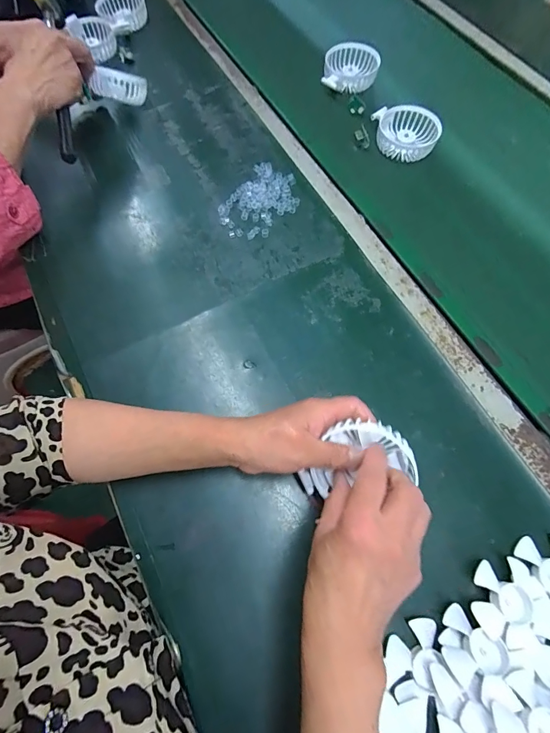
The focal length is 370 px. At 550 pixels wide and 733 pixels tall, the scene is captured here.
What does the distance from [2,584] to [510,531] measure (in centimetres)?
43.2

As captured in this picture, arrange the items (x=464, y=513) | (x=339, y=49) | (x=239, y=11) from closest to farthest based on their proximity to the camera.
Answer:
(x=464, y=513) < (x=339, y=49) < (x=239, y=11)

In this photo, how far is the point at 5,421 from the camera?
1.049ft

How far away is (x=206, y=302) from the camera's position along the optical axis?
46.4 cm

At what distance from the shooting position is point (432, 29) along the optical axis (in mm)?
759

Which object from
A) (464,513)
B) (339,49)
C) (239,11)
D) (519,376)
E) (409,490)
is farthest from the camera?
(239,11)

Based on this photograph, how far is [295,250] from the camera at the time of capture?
1.614 feet

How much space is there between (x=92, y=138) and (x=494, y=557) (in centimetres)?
85.4

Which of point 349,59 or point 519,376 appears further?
point 349,59

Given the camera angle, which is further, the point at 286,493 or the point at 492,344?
the point at 492,344

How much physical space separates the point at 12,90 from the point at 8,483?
0.446m

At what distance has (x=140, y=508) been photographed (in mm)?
370

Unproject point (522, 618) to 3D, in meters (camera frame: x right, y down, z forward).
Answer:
(0.214, 0.220, 0.342)

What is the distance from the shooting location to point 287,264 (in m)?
0.483

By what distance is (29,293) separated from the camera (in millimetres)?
574

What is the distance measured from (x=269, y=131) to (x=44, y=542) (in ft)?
1.995

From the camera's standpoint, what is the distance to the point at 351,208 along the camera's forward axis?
1.746ft

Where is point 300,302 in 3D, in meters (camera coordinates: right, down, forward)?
(0.029, -0.082, 0.464)

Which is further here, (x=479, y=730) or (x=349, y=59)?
(x=349, y=59)

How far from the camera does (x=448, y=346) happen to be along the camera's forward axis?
45.4 cm

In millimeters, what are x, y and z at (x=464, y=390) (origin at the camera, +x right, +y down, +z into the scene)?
(211, 26, 433)

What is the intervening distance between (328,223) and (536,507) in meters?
0.403

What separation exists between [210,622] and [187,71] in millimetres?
782
